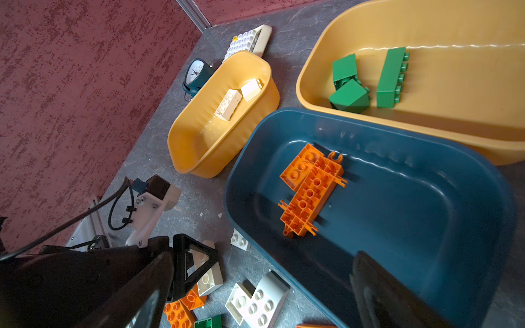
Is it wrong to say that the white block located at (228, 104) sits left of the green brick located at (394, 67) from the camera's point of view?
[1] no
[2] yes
[1]
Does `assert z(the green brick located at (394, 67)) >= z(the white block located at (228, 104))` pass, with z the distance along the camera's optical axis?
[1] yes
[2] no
[2]
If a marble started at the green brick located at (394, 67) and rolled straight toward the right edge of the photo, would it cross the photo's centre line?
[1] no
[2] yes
[1]
